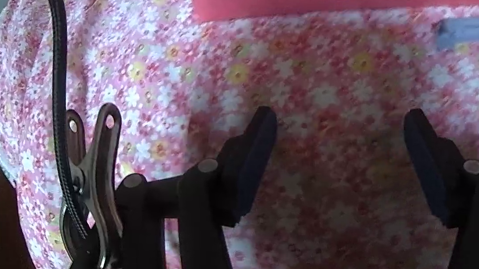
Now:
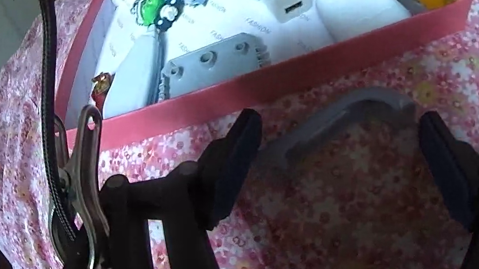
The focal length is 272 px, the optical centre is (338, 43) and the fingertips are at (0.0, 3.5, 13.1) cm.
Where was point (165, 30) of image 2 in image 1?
out of view
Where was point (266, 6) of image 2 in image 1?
out of view
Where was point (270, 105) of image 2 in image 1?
[433, 9]
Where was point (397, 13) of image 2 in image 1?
out of view
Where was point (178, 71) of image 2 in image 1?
out of view
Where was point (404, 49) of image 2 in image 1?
out of view
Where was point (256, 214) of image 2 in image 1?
[429, 83]
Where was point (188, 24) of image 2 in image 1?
out of view
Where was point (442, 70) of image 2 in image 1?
out of view
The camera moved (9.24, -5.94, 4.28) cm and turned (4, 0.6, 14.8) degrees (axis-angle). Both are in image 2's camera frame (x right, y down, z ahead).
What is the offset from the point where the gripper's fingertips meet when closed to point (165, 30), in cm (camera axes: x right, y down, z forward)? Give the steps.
Same point in image 1: out of view, so can't triangulate
Depth by eye ≈ 18.1 cm
Right of the camera ≈ -13.4 cm
Down from the camera ≈ -1.0 cm
Offset = (right, down, depth) - fingertips = (-13.4, -1.0, 18.1) - (0.0, 3.5, 13.1) = (-13.4, -4.5, 5.0) cm
Between the fingers? no
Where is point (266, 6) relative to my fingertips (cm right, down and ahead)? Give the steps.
Same point in image 1: out of view, so can't triangulate
Depth by eye ≈ 18.8 cm
Right of the camera = (x - centre x) * depth / focal length = (266 - 338) * 18.8 / 272 = -5.0 cm
Down from the camera = (y - centre y) * depth / focal length = (6 - 43) * 18.8 / 272 = -2.6 cm
Offset = (right, down, depth) - fingertips = (-5.0, -2.6, 18.8) - (0.0, 3.5, 13.1) = (-5.0, -6.1, 5.7) cm
Between the fingers? no
